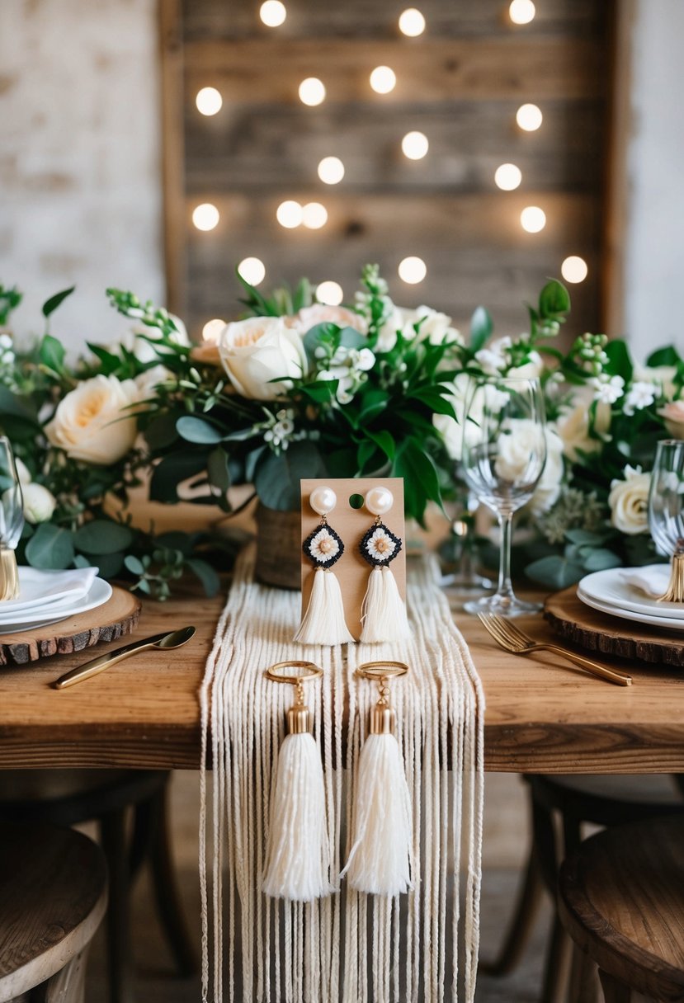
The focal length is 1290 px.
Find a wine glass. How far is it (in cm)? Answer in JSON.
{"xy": [505, 467], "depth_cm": 114.8}
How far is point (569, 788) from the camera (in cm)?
136.7
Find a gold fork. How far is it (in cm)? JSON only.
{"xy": [530, 645], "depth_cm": 104.2}
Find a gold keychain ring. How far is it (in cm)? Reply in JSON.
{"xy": [290, 678], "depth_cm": 95.5}
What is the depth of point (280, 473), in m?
1.15
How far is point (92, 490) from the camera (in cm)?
126.7
